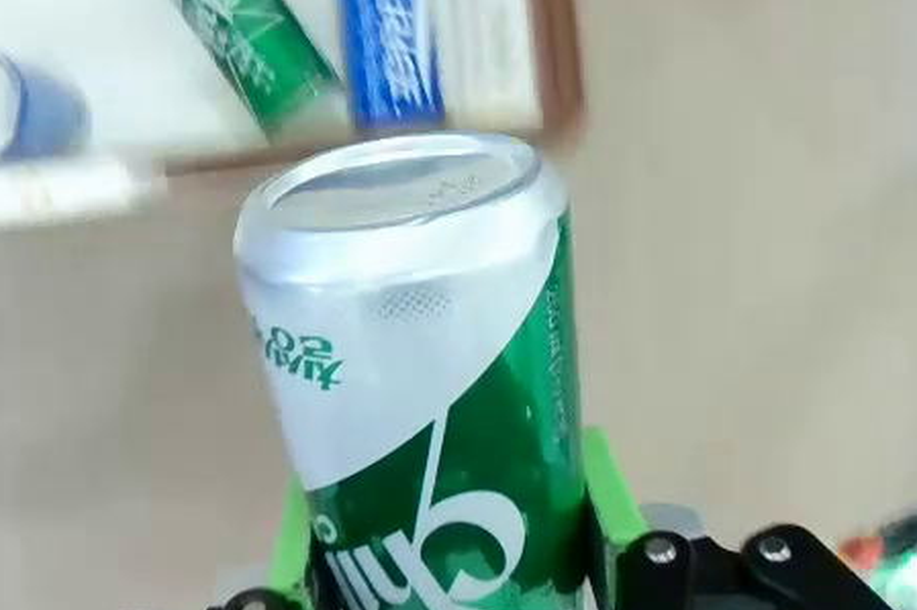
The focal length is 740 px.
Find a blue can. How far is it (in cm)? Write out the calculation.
Position in the image: (387, 9)
Edge pixels: (339, 13), (422, 2)
Size in pixels = √((422 − 339)² + (13 − 2)²) = 84 px
Real size ≈ 4.5 cm
Distance from the camera = focal length × real size / size in pixels = 740 × 4.5 / 84 = 39.6 cm
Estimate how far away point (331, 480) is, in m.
0.119
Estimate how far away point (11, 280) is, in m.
0.392
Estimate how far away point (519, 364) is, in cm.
10.9
